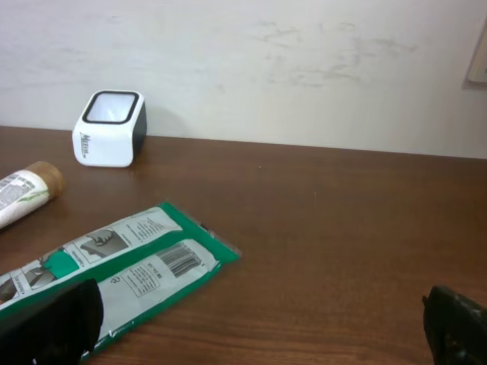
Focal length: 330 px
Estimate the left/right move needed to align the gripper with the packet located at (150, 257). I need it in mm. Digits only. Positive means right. -103
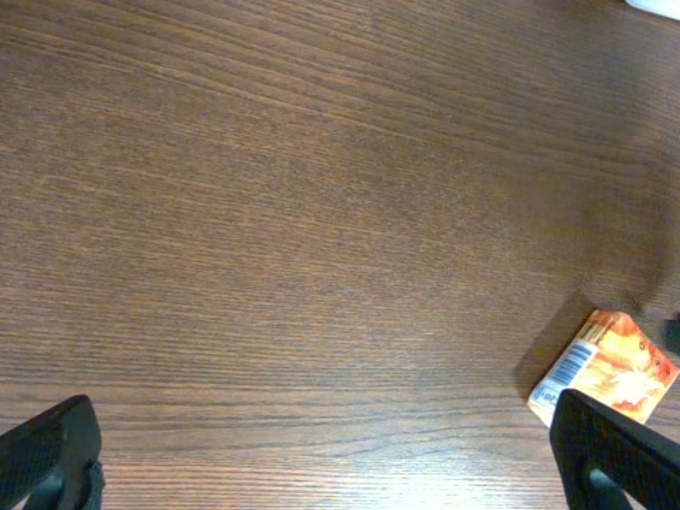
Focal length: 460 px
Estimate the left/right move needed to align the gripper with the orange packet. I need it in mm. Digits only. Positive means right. 156
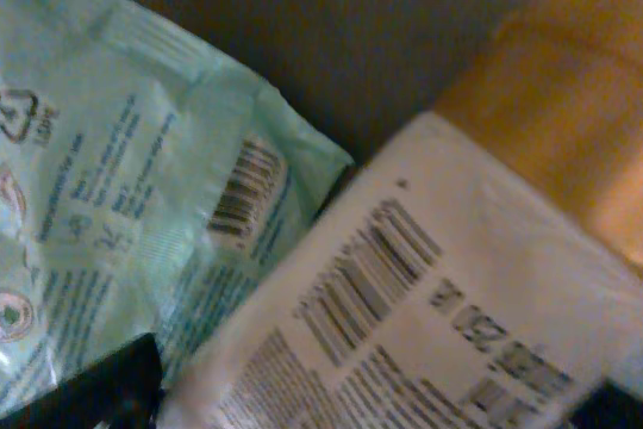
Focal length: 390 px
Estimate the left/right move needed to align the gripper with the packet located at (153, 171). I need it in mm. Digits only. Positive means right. -41
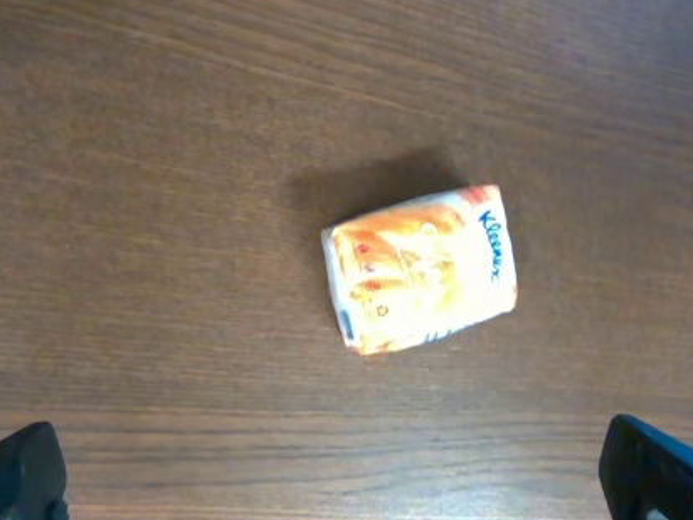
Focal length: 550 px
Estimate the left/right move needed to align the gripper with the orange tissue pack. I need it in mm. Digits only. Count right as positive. 35
